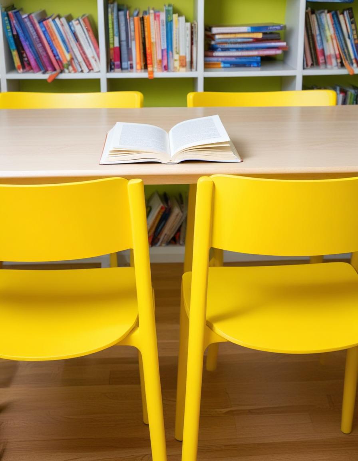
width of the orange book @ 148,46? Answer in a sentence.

The real width of the orange book @ 148,46 is roughly 2 centimeters.

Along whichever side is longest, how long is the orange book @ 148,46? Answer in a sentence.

Measured end to end, the orange book @ 148,46 is approximately 21 centimeters.

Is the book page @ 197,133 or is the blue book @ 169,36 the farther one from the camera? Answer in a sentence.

Measured from the camera, the farther of the book page @ 197,133 and the blue book @ 169,36 is the blue book.

